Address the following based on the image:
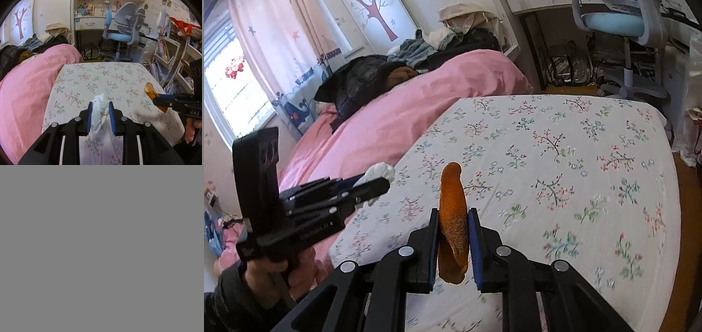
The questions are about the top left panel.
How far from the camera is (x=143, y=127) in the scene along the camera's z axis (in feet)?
0.198

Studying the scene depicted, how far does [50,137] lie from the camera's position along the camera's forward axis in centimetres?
4.7

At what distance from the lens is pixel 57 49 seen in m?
0.478

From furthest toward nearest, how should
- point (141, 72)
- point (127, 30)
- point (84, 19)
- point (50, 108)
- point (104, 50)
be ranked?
point (104, 50)
point (84, 19)
point (127, 30)
point (141, 72)
point (50, 108)

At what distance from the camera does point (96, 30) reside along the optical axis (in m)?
1.296

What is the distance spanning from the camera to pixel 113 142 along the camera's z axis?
0.508 ft

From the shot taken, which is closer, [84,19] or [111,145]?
[111,145]

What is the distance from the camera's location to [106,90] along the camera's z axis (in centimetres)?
28.6

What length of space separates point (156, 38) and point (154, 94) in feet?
3.597

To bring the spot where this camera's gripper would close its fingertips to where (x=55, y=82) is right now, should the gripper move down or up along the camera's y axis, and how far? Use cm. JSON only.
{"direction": "up", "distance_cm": 4.4}

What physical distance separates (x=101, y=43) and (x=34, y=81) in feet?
4.632

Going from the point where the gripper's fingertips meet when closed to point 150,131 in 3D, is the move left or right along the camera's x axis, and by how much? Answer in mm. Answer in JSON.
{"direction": "right", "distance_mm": 47}

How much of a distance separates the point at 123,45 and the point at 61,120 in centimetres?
161.4

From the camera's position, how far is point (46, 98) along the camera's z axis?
23.3cm

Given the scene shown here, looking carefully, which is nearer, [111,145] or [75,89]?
[111,145]

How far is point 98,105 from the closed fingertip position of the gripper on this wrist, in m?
0.024

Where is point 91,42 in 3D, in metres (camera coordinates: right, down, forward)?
(-0.197, -0.894, 1.452)

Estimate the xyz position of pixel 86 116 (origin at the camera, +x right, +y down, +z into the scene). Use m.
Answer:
(-0.017, 0.037, 0.086)

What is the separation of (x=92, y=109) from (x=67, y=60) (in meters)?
0.464

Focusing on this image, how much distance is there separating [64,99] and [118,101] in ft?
0.611

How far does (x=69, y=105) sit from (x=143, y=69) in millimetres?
433

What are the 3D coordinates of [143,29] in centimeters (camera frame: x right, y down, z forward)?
(71.4, -93.5, 90.9)

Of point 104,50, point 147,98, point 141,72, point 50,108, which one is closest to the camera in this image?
point 50,108

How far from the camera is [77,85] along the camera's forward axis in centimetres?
29.7

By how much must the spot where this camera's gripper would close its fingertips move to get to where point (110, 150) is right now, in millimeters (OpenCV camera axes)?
(25, 123, 7)

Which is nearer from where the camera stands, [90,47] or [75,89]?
[75,89]

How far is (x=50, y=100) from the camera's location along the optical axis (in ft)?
0.757
